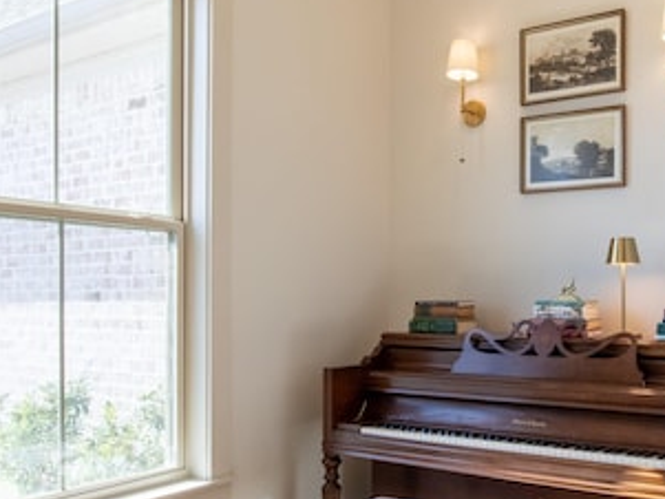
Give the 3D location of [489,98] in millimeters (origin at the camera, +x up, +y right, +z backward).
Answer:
(656, 690, -2988)

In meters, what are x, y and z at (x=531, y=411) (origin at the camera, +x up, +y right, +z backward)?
(-0.55, 0.68, -2.24)

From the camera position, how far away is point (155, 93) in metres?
2.51

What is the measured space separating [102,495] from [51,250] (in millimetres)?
760

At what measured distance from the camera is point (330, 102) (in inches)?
119

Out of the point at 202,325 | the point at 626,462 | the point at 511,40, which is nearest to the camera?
the point at 626,462

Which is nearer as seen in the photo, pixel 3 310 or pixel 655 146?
pixel 3 310

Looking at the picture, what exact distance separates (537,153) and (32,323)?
6.33 ft

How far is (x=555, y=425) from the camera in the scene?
7.13ft

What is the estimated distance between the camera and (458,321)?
2761 millimetres

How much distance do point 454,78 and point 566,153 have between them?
2.00ft

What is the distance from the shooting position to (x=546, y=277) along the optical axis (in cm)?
276

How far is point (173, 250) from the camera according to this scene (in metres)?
2.49

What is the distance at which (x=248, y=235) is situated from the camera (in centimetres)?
263

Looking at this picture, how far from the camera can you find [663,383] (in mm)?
2034

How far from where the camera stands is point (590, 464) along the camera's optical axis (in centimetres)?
197

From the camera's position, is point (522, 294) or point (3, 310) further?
point (522, 294)

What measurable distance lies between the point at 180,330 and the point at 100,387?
32 centimetres

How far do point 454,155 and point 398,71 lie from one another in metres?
0.52

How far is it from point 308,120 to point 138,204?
805mm

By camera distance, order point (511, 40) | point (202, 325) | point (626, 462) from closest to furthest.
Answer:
1. point (626, 462)
2. point (202, 325)
3. point (511, 40)

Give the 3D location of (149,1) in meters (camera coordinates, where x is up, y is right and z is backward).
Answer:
(0.82, -0.59, -2.52)

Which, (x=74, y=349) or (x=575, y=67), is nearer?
(x=74, y=349)
